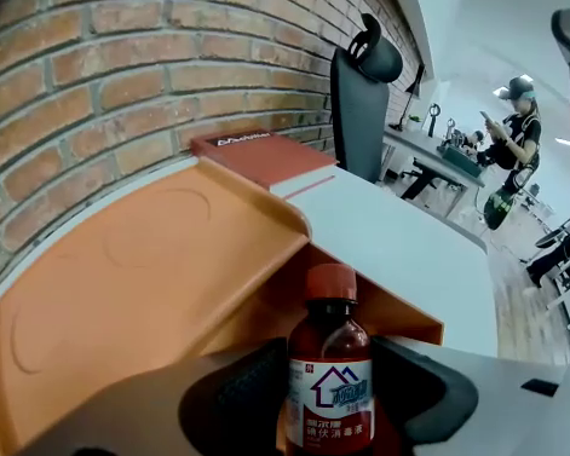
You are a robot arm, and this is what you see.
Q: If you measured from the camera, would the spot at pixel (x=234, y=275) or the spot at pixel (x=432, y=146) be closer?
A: the spot at pixel (x=234, y=275)
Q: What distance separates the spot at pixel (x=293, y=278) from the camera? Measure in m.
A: 0.146 metres
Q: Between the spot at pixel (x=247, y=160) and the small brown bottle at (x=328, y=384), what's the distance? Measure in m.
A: 0.287 metres
